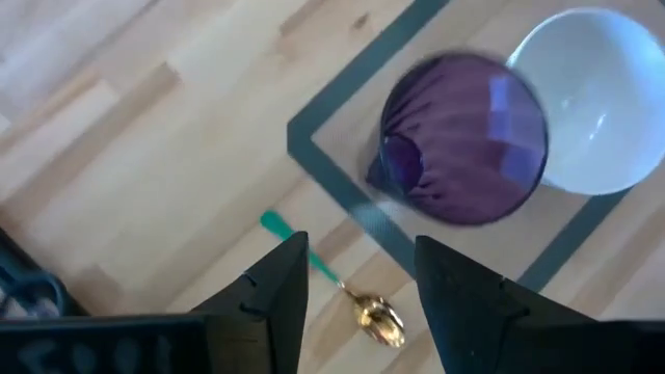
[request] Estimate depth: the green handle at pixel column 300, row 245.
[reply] 9.5 centimeters
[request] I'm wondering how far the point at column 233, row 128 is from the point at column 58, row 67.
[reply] 16.0 centimeters
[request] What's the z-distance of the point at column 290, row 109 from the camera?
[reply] 31.6 centimeters
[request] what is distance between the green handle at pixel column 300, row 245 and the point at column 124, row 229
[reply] 27.1 centimeters
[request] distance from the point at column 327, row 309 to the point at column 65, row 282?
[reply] 23.3 centimeters
